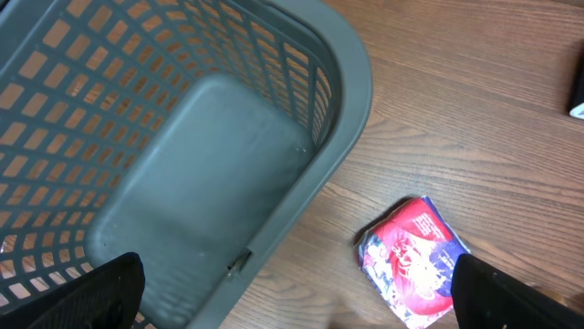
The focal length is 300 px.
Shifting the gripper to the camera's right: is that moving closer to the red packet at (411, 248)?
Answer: yes
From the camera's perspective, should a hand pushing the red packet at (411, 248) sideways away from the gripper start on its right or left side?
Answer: left
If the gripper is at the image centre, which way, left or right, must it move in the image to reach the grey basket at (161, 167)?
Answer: left
